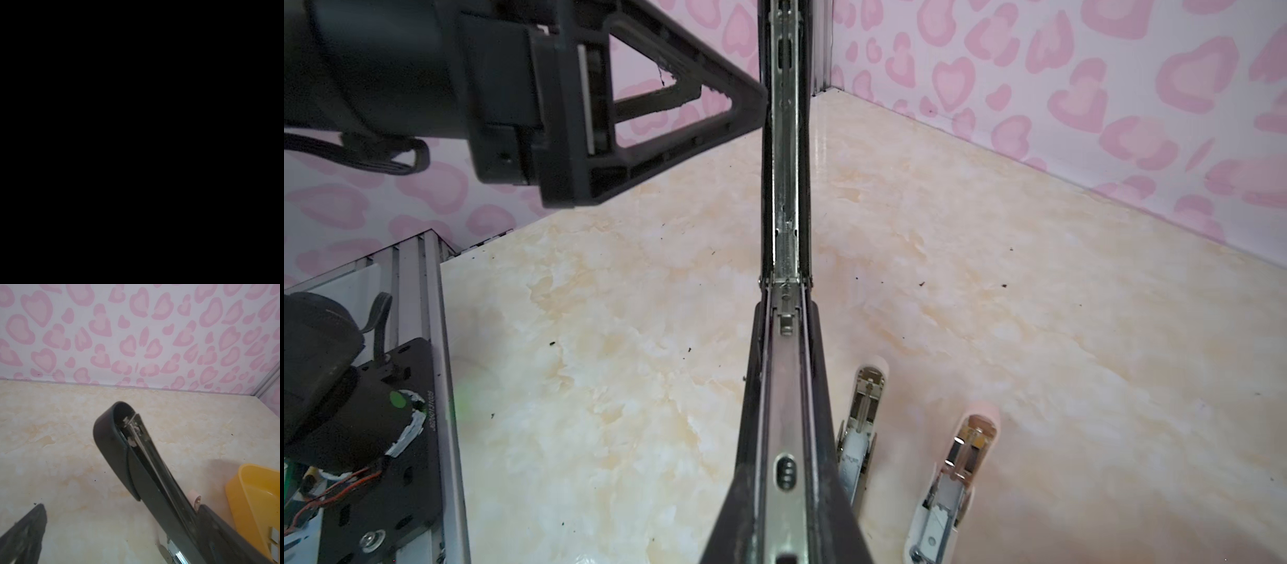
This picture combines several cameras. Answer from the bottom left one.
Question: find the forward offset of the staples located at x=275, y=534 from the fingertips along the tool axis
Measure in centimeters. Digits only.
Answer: 12.0

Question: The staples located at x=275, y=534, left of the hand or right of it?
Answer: right

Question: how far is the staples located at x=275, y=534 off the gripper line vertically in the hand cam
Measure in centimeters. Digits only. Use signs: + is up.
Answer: -23.6

